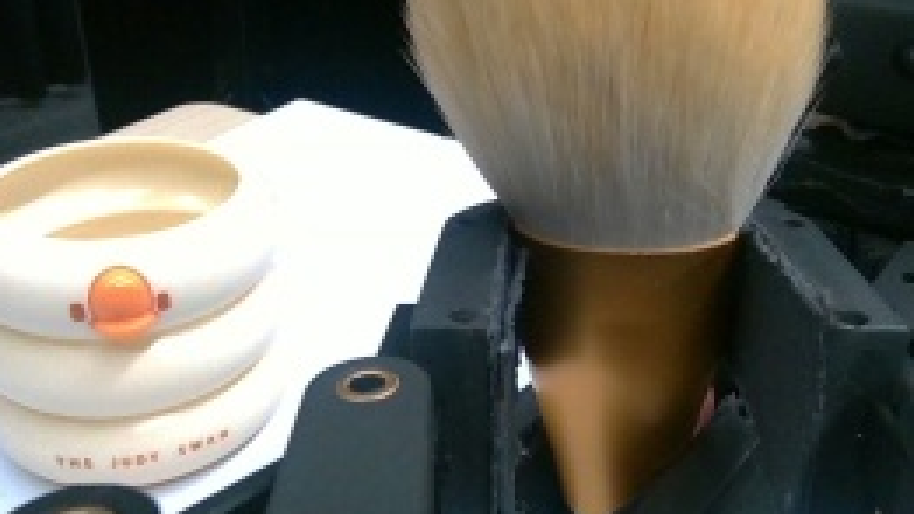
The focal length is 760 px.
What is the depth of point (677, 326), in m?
0.090
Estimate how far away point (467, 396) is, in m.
0.073
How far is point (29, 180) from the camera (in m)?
0.267
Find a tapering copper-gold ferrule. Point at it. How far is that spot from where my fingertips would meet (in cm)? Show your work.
Where the fingertips would meet: at (621, 267), depth ~ 11.4 cm
Tapering copper-gold ferrule: at (621, 309), depth ~ 8.8 cm
Forward = object depth - fingertip depth = 8.8 - 11.4 = -2.6 cm
Right of the fingertips ~ -0.2 cm
Down from the fingertips ~ 0.3 cm
Straight-line distance = sqrt(forward**2 + right**2 + down**2) = sqrt((-2.6)**2 + (-0.2)**2 + 0.3**2) = 2.6 cm
